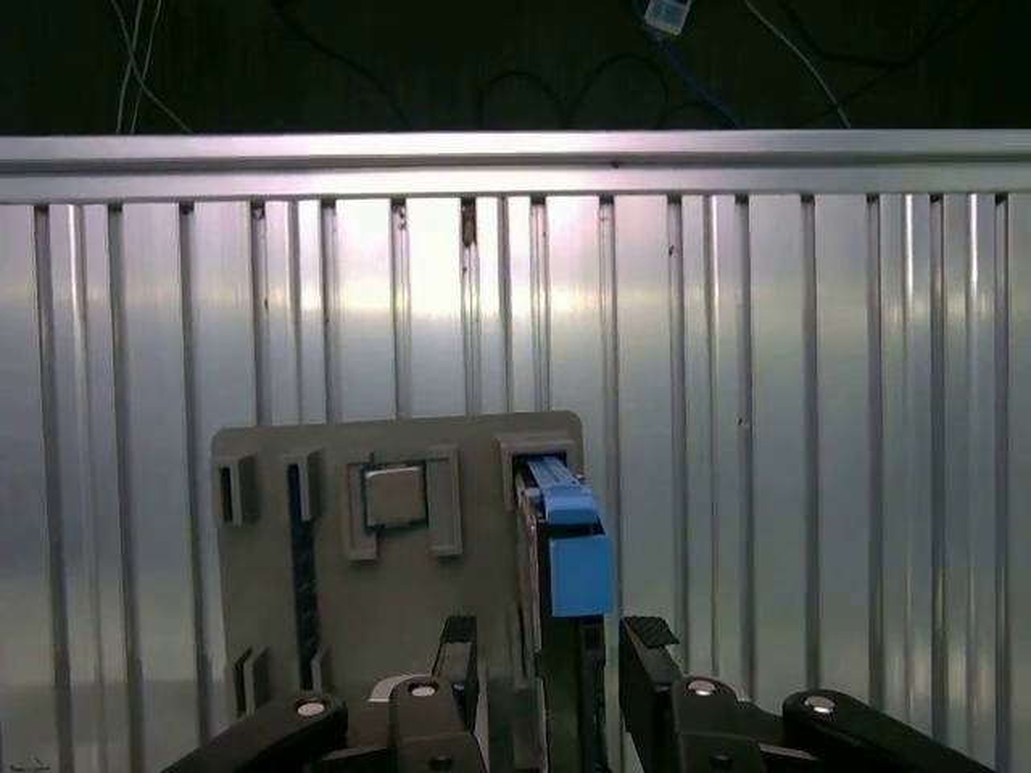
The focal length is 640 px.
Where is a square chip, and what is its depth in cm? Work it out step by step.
Location: (393, 495)
Edges: (393, 466), (396, 527)
Size in the image = √((396 − 393)² + (527 − 466)²) = 61 px
True size ≈ 3.4 cm
Distance from the camera = focal length × true size ÷ size in the image = 640 × 3.4 ÷ 61 = 35.7 cm
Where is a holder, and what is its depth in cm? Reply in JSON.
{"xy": [274, 644], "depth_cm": 35.7}
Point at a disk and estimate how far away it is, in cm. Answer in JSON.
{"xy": [556, 532], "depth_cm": 21.1}
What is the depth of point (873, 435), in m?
0.379
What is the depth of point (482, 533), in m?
0.360
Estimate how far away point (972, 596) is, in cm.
38.3
